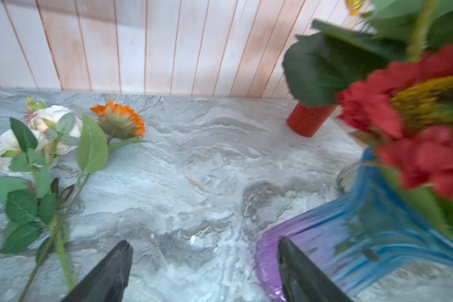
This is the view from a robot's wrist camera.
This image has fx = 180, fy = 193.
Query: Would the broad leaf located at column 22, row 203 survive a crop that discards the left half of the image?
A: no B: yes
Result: A
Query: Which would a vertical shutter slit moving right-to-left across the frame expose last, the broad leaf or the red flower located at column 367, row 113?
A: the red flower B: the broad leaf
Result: B
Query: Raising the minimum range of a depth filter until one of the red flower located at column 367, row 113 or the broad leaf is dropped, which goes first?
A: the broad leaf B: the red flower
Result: B
